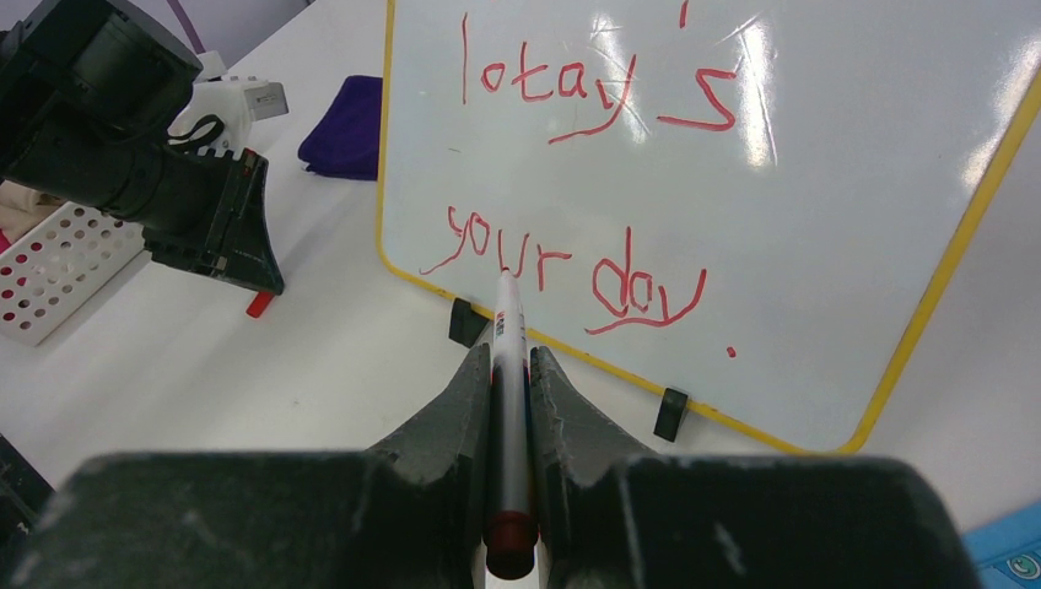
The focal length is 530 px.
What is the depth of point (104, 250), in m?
0.511
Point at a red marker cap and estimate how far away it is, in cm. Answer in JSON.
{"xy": [511, 530], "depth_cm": 8.8}
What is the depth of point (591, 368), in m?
0.361
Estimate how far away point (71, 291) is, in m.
0.499
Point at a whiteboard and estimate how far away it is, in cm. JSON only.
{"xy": [743, 156], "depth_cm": 25.8}
